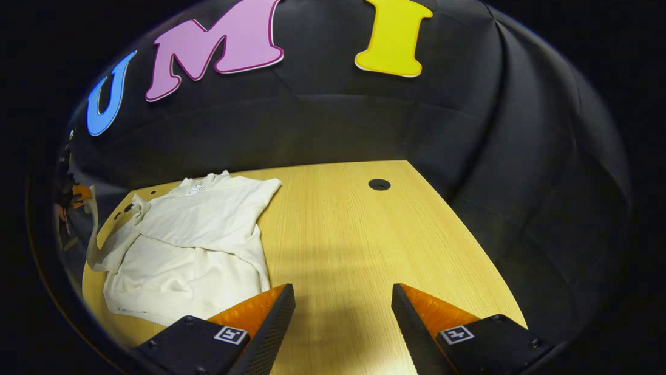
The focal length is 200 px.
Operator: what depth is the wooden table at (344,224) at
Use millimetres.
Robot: 346 mm
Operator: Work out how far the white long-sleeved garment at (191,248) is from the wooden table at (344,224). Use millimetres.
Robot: 294 mm
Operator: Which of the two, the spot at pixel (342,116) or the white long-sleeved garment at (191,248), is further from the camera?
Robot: The spot at pixel (342,116)
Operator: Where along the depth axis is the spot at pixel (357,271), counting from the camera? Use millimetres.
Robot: 252 mm
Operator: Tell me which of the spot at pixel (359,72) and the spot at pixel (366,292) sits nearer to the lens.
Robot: The spot at pixel (366,292)
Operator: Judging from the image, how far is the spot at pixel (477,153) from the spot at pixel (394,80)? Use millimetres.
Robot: 376 mm
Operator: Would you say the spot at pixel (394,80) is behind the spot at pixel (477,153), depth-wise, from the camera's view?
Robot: No
